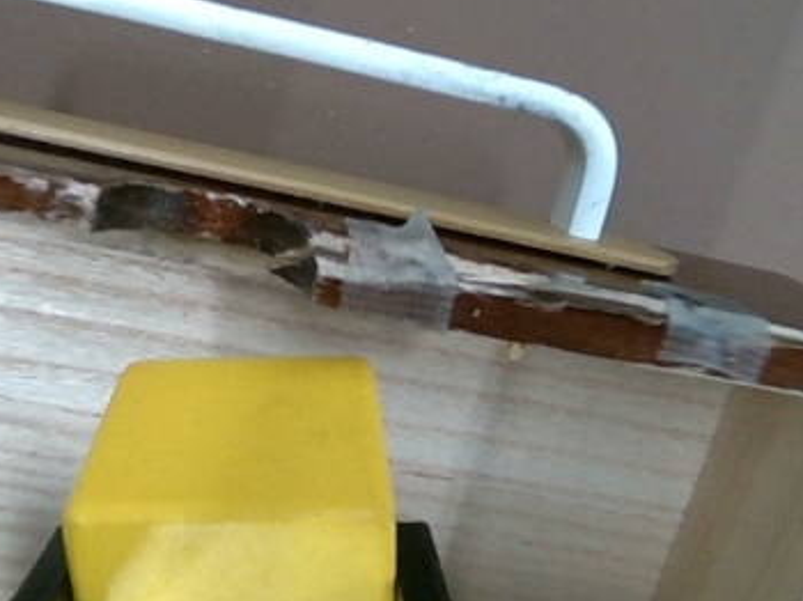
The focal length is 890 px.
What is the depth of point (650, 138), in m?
0.34
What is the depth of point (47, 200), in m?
0.15
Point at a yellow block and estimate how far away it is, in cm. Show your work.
Location: (230, 519)
Edges: (70, 560), (393, 554)
Size in the image = sqrt((393 - 70)^2 + (560 - 554)^2) = 323 px
True size ≈ 4.7 cm
Distance from the camera = focal length * true size / size in the image = 890 * 4.7 / 323 = 13.0 cm
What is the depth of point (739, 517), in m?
0.23
